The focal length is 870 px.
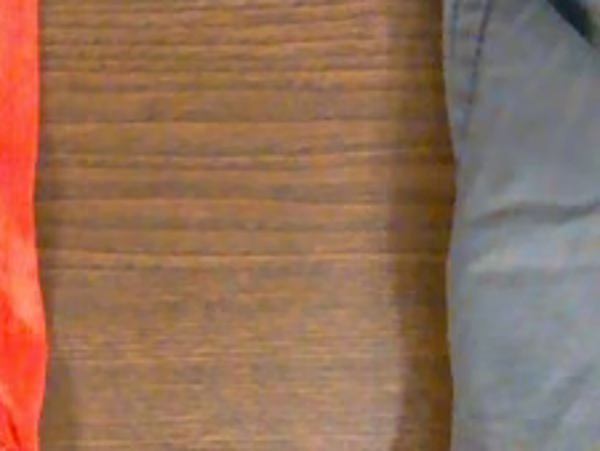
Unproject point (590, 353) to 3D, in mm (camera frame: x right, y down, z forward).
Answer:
(69, 32, 233)

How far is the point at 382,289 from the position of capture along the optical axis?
0.224 metres

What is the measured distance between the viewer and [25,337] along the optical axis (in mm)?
200

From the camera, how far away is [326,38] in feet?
0.704

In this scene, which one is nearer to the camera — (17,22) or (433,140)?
(17,22)

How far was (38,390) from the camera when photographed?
0.204 meters

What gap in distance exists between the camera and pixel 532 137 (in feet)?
0.741

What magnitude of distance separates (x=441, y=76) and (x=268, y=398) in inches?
3.47

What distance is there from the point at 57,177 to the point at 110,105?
0.021m

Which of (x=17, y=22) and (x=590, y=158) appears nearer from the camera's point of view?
(x=17, y=22)

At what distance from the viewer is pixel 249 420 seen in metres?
0.221

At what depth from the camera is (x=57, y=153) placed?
204 mm

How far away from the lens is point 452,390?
0.231 meters

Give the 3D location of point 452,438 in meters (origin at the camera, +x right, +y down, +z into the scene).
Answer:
(0.036, 0.052, 0.221)

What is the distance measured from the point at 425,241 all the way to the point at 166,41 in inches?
3.13

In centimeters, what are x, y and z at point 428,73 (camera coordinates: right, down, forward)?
(2.8, -3.5, 22.1)

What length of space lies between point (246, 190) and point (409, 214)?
0.132ft

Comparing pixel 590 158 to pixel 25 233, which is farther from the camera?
pixel 590 158

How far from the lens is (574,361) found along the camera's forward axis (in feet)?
0.759

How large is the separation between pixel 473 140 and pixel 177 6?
77mm

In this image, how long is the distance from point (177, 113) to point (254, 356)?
6.3 cm
